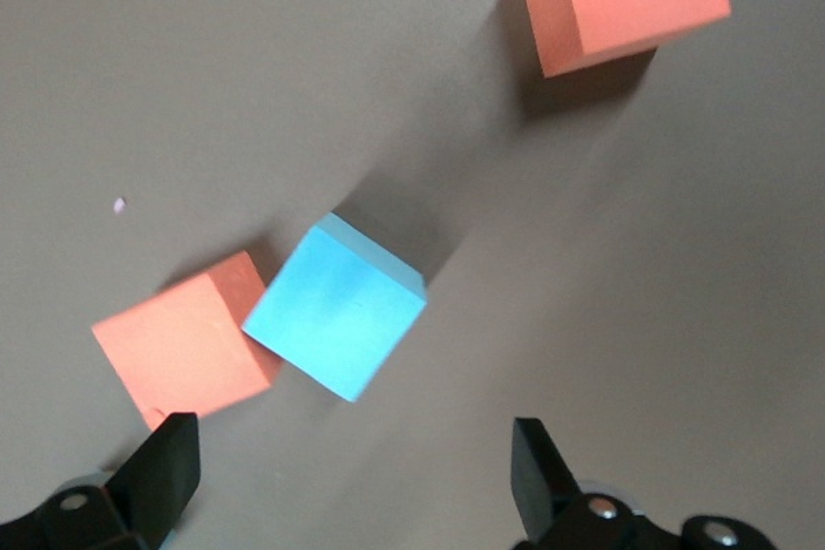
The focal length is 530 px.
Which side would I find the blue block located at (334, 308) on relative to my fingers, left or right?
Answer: Hmm, left.
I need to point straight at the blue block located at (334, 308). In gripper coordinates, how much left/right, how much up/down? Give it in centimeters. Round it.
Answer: Move 1 cm left and 3 cm up.
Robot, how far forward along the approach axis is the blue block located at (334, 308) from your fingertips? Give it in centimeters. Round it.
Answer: About 8 cm, forward only.
